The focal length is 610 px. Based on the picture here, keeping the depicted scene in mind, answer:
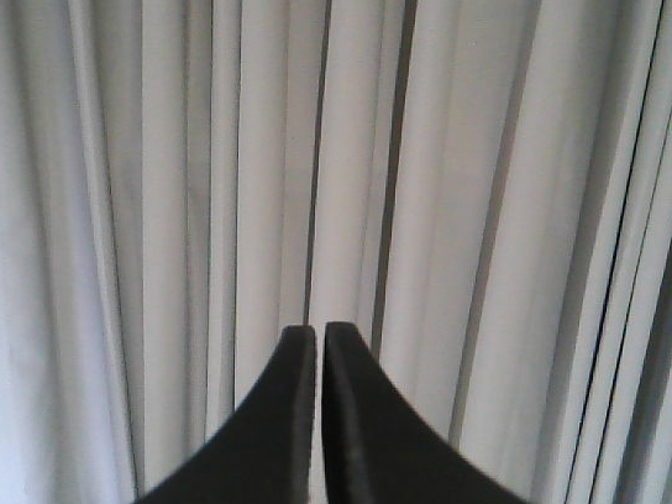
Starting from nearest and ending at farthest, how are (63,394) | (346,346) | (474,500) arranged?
(474,500), (346,346), (63,394)

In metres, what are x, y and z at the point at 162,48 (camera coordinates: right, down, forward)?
(-0.219, -0.257, 0.759)

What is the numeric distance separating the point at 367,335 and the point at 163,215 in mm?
350

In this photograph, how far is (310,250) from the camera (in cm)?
88.9

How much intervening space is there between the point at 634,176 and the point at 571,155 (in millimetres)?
81

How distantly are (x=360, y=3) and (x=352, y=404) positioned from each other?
0.73 m

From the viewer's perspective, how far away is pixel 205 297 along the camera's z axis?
92.1 cm

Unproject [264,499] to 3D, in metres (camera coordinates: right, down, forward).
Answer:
(-0.007, 0.025, 0.065)

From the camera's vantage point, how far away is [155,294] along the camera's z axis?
0.88 meters

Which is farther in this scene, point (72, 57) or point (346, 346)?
point (72, 57)

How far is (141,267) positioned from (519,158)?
548 millimetres

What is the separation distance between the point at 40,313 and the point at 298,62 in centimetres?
47.9

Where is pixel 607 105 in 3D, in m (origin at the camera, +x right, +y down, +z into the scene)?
(0.353, -0.192, 0.806)

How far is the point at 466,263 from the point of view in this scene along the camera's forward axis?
0.90 meters

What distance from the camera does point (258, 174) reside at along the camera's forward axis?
803mm

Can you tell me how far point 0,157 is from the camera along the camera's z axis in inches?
29.06

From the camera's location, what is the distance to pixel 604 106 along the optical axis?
2.652 ft

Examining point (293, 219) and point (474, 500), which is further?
point (293, 219)

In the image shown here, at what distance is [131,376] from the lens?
3.055ft

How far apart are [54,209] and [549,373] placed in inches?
29.72

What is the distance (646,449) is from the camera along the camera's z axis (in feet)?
3.09

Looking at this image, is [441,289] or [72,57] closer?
[72,57]

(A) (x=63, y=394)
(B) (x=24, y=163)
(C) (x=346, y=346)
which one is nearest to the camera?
(C) (x=346, y=346)
